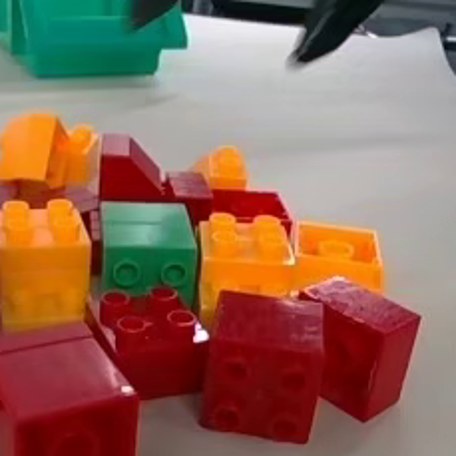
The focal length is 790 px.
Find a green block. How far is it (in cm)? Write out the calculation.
Position in the image: (148, 237)
Edge pixels: (104, 254), (196, 254)
Apparent size = 196 − 104 = 92 px
Real size ≈ 2.9 cm
Depth = focal length × real size / apparent size = 790 × 2.9 / 92 = 24.9 cm
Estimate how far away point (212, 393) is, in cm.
20.5
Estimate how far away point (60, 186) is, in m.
0.325
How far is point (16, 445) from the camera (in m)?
0.165
